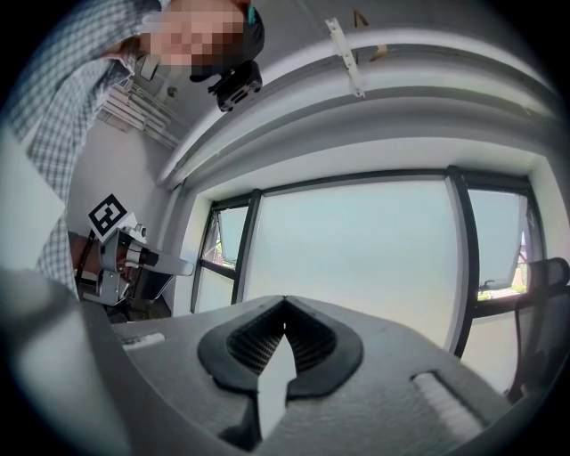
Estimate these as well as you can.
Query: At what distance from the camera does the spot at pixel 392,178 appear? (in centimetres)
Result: 75.6 cm.
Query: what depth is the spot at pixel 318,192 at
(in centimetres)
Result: 107.4 cm.
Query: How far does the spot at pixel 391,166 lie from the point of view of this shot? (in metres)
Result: 0.715 m.
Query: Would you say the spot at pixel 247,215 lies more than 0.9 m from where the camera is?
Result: Yes.
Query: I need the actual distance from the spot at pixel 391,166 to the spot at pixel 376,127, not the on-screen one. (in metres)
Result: 0.283 m.
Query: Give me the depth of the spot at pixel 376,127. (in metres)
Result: 0.580 m.
